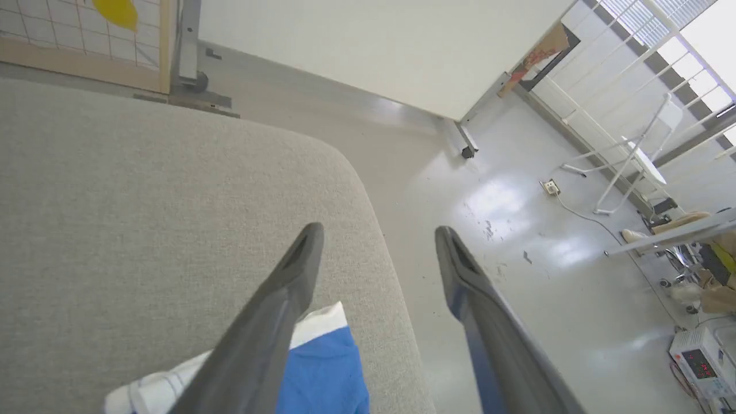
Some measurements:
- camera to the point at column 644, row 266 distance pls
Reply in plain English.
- Roughly 173.0 centimetres from the viewpoint.
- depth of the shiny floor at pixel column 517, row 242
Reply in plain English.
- Looks like 121.3 centimetres.
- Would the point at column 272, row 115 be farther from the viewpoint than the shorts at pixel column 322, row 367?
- yes
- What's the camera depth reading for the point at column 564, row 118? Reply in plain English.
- It's roughly 257.2 centimetres from the lens.
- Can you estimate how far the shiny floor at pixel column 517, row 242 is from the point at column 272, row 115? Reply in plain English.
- Looks like 108.9 centimetres.
